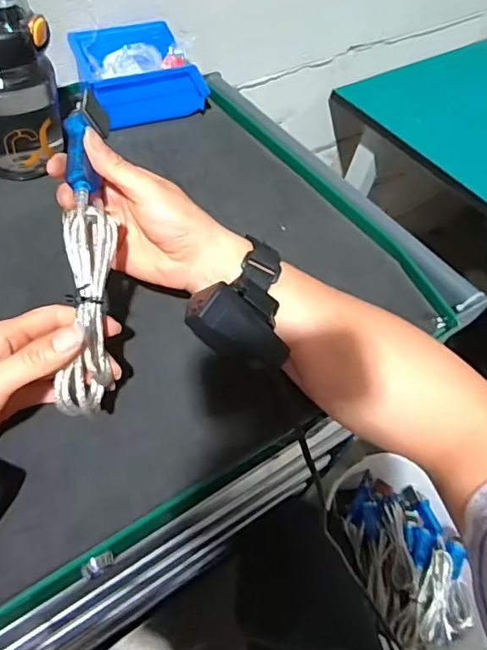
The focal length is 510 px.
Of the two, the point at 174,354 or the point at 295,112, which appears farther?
the point at 295,112

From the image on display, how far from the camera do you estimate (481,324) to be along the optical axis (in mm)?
1619

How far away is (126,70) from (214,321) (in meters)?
0.36

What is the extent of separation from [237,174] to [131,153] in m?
0.12

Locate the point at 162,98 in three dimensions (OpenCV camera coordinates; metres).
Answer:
(-0.092, -0.254, 0.534)

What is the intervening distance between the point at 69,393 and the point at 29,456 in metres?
0.07

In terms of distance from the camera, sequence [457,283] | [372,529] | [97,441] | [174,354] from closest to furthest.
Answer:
[97,441], [174,354], [457,283], [372,529]

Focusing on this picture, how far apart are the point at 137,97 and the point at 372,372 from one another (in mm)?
374

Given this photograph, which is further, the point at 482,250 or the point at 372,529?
the point at 482,250

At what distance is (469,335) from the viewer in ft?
5.31

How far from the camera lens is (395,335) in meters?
0.37

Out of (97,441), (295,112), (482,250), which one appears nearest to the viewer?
(97,441)

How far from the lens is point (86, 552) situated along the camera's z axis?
1.056ft

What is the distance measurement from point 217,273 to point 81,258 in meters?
0.10

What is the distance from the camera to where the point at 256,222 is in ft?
1.61

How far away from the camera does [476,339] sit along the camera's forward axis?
163.7cm

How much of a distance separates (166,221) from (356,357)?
0.510ft

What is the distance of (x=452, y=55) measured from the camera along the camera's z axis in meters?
1.22

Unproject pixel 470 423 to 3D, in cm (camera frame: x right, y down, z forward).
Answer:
(13.8, 5.8, 36.6)

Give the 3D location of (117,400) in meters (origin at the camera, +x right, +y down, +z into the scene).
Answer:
(-0.095, 0.054, 0.371)

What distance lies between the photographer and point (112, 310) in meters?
0.41

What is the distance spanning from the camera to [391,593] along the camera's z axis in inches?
38.65

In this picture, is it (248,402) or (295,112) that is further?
(295,112)
